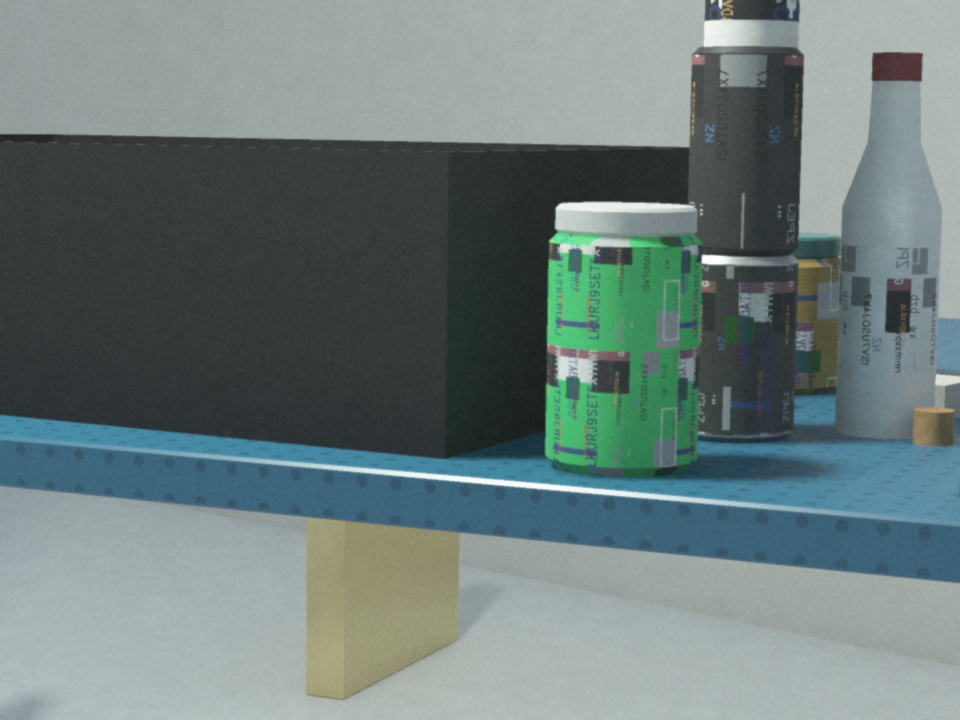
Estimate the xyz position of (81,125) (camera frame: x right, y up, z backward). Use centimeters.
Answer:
(-102.0, 60.0, -541.2)

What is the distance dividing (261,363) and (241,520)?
12.873 feet

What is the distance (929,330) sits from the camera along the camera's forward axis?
1274 mm

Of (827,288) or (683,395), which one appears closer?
(683,395)

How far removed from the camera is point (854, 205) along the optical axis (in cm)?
127.2

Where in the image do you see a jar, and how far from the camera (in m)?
(623, 339), 1.109 m

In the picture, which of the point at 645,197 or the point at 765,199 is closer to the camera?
the point at 765,199

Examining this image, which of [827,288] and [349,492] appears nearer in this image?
[349,492]

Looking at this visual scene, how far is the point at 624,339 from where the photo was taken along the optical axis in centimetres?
110.9

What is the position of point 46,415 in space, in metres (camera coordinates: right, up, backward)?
(-0.267, -0.034, -1.304)

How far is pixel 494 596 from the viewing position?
14.212 feet

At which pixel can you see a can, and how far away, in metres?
(746, 149), 1.227 metres

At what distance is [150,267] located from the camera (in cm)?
125.6

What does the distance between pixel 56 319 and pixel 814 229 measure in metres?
2.816

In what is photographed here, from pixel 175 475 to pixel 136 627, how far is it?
291.5cm

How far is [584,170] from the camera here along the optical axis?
1311mm

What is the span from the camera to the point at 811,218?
3960mm

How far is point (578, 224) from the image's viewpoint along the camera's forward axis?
1117mm

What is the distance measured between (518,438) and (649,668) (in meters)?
2.592
